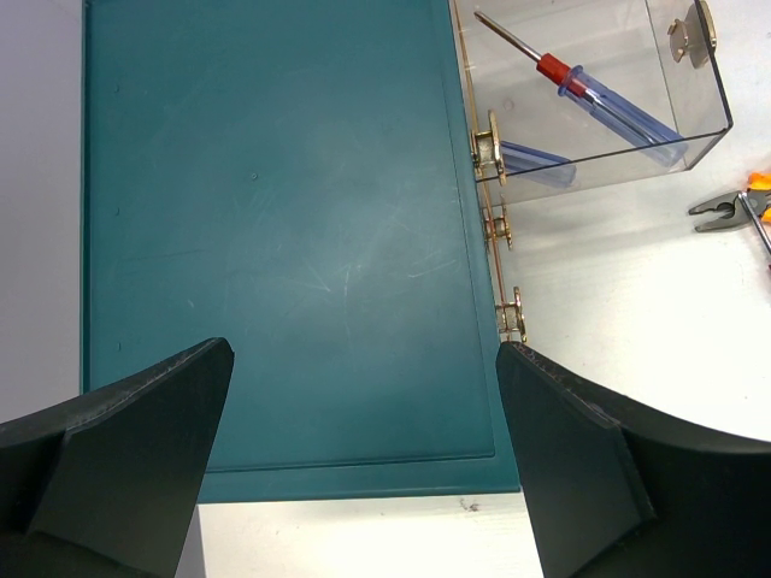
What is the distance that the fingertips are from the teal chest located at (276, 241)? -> 11.3 cm
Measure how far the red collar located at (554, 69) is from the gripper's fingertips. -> 29.3 cm
